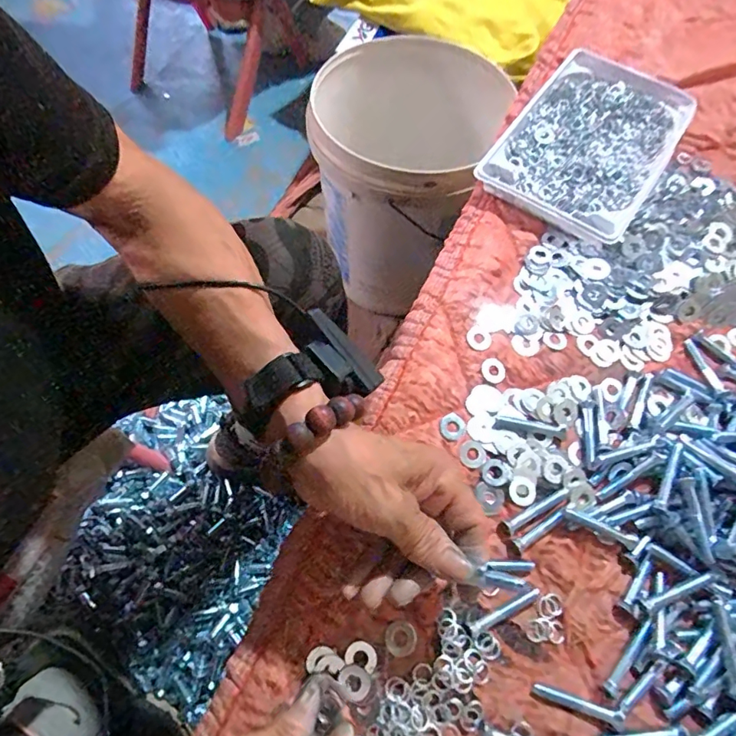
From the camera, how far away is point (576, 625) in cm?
34.4

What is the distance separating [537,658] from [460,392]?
19.6 centimetres

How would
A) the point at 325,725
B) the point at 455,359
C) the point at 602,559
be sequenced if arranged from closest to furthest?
the point at 325,725, the point at 602,559, the point at 455,359

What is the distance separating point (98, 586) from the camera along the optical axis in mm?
661

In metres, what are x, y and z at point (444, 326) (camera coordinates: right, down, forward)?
(0.068, -0.037, 0.437)

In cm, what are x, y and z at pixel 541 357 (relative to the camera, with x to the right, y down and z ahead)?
(15.1, -0.9, 42.9)

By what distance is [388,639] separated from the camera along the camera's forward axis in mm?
335

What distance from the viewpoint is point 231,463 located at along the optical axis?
0.75 m

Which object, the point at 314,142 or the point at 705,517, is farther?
the point at 314,142

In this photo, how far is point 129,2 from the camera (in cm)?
129.6

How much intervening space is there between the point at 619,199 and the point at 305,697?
0.49 m

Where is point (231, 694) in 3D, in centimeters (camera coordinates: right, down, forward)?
(-9.2, 22.1, 33.3)

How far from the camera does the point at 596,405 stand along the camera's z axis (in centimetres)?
40.8

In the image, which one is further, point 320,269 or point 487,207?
point 487,207

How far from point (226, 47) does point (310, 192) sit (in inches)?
17.21

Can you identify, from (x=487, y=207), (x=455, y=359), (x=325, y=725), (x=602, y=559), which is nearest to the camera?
(x=325, y=725)

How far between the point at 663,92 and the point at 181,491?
0.82m

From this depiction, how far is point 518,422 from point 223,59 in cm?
116.9

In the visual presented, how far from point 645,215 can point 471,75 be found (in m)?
0.43

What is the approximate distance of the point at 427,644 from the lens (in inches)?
13.09

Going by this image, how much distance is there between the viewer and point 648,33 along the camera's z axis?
58.9 cm

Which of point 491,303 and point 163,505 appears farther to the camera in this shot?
point 163,505

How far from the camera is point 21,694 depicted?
0.52 metres
